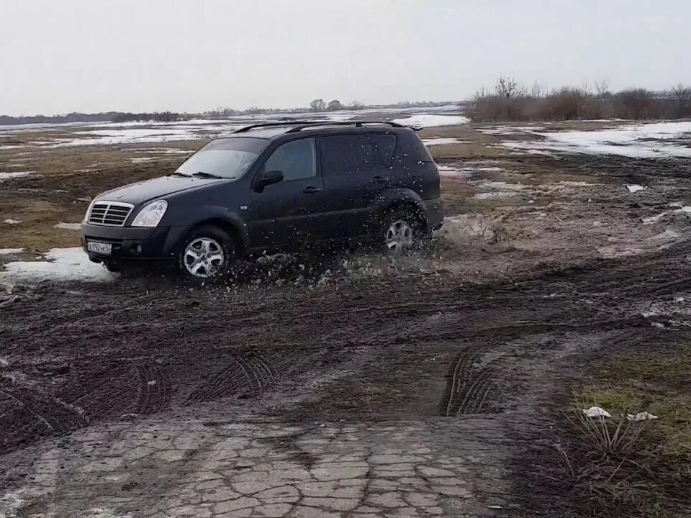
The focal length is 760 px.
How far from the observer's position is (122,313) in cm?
759

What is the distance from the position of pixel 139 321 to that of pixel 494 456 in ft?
13.7

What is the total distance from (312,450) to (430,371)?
67.4 inches

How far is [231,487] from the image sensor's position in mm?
3906

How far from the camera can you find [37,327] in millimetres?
7037

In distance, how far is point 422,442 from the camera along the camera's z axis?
449 centimetres

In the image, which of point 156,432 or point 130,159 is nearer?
point 156,432

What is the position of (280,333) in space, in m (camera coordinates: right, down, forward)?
(-0.59, 0.68, 6.90)

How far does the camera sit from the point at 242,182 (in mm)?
8955

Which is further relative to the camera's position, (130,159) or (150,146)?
(150,146)

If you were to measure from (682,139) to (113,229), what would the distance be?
1132 inches

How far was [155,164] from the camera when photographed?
83.4 feet

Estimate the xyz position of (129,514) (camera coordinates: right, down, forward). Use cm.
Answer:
(-105, 124, 366)

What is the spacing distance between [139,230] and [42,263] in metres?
2.34

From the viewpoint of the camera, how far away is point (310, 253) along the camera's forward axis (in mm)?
10107

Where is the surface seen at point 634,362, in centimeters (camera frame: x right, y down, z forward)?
(220, 79, 594)

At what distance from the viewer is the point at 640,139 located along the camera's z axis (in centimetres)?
3310

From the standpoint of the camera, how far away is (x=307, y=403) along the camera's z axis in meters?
5.24

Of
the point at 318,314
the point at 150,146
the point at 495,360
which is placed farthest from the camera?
the point at 150,146

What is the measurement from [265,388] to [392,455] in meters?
1.52

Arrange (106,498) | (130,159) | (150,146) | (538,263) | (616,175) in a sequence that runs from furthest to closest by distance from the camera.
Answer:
1. (150,146)
2. (130,159)
3. (616,175)
4. (538,263)
5. (106,498)

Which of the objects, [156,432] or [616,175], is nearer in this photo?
[156,432]

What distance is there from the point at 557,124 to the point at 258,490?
161 feet
